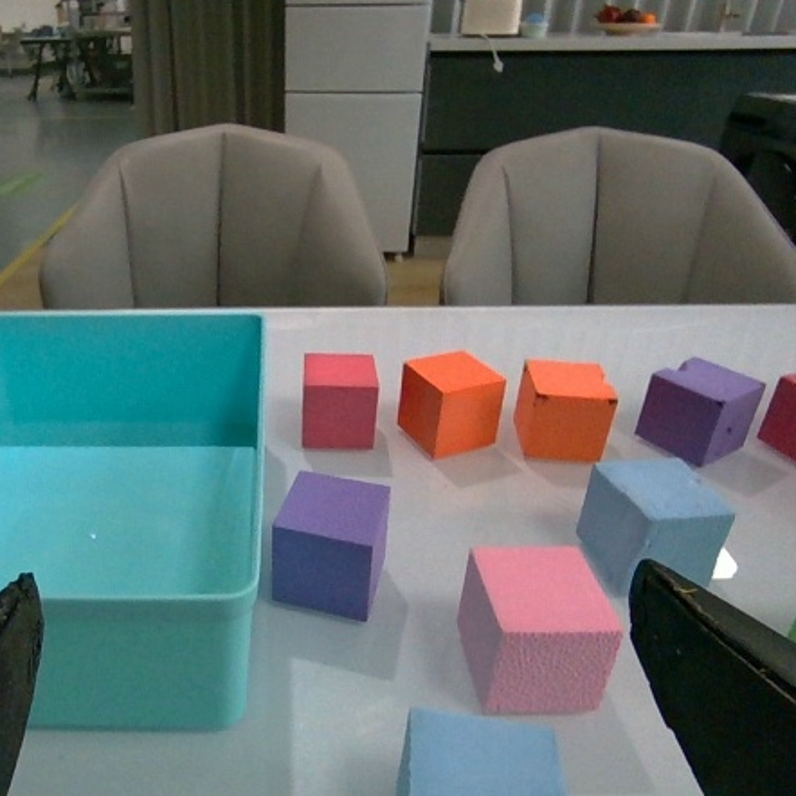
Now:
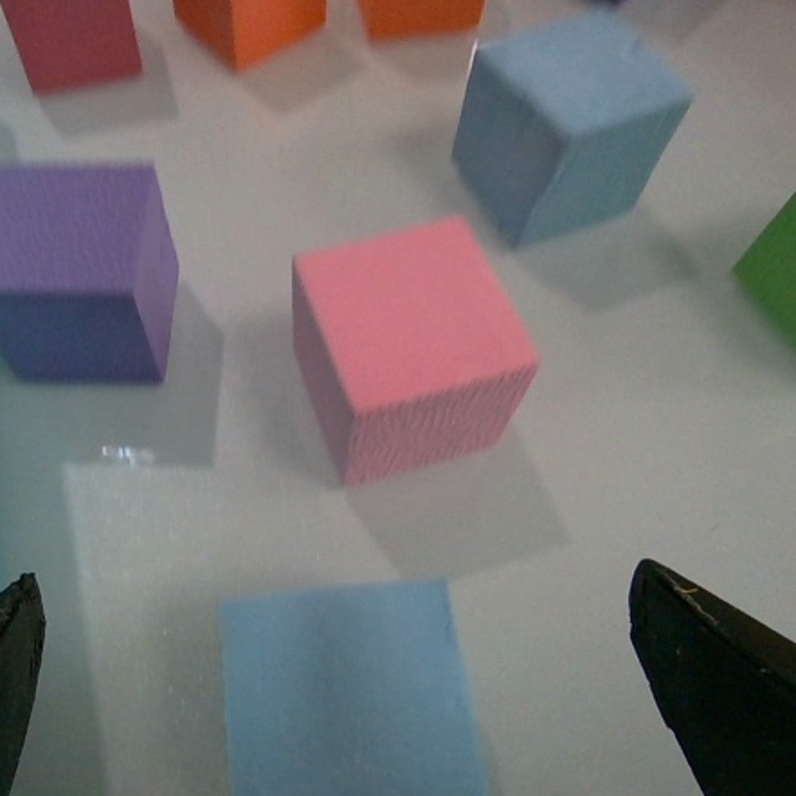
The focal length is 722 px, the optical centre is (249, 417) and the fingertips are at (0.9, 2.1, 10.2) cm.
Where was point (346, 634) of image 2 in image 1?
[490, 745]
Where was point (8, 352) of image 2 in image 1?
[275, 577]
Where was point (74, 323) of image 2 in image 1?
[328, 562]
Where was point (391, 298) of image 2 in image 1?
[530, 580]
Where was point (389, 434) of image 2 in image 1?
[522, 662]
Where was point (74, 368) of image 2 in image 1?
[312, 597]
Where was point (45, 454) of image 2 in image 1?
[280, 648]
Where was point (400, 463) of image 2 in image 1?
[527, 697]
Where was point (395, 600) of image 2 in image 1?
[522, 736]
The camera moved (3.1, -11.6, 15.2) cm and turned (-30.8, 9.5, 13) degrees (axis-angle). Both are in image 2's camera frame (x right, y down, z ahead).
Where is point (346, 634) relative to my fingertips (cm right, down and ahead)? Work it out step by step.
Same point in image 1: (490, 745)
Lens distortion: small
With the camera's turn undone = (490, 745) rotated by (30.8, -9.5, -13) degrees = (368, 292)
Parallax in y = 292 - 634 = -342 px
Pixels from centre = 292 - 417 = -125 px
Depth = (focal length * move down - pixels from centre * move ahead) / parallax = (722 * (-11.6) - (-125) * 15.2) / (-342) = (-8375.2 - (-1900)) / (-342) = -6475.2 / (-342) = 18.9 cm
Right of the camera = (x - centre x) * depth / focal length = (346 - 249) * 18.9 / 722 = 2.5 cm
Down from the camera = (y - centre y) * depth / focal length = (634 - 417) * 18.9 / 722 = 5.7 cm
Offset = (right, down, depth) - fingertips = (2.5, 5.7, 18.9) - (0.9, 2.1, 10.2) = (1.6, 3.6, 8.7) cm
Would the fingertips close on that exact spot? no
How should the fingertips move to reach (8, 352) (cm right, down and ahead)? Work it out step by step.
Same point in image 1: (275, 577)
Lens distortion: small
With the camera's turn undone = (275, 577) rotated by (30.8, -9.5, -13) degrees = (142, 184)
Parallax in y = 184 - 352 = -168 px
Pixels from centre = 184 - 417 = -233 px
Depth = (focal length * move down - pixels from centre * move ahead) / parallax = (722 * (-11.6) - (-233) * 15.2) / (-168) = (-8375.2 - (-3541.6)) / (-168) = -4833.6 / (-168) = 28.8 cm
Right of the camera = (x - centre x) * depth / focal length = (8 - 249) * 28.8 / 722 = -9.6 cm
Down from the camera = (y - centre y) * depth / focal length = (352 - 417) * 28.8 / 722 = -2.6 cm
Offset = (right, down, depth) - fingertips = (-9.6, -2.6, 28.8) - (0.9, 2.1, 10.2) = (-10.5, -4.7, 18.6) cm
Would the fingertips close on that exact spot? no
